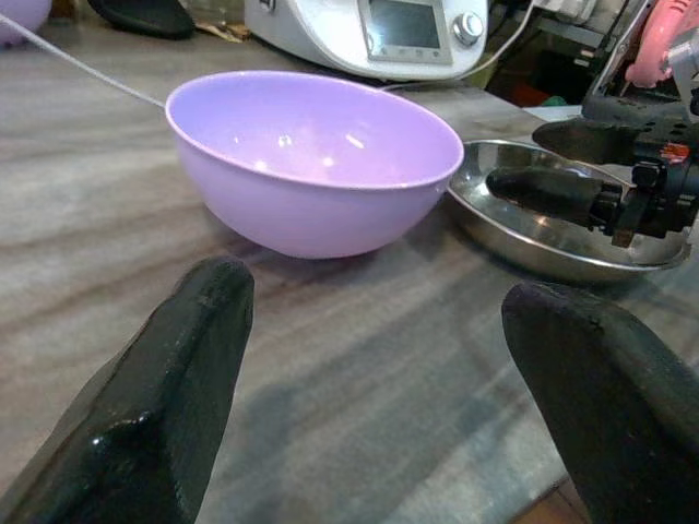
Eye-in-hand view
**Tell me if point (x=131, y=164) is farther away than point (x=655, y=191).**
Yes

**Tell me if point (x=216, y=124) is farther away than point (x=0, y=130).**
No

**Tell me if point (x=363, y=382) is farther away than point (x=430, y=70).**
No

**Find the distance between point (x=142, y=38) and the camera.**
51.8cm

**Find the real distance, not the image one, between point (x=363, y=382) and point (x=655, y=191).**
18.6cm

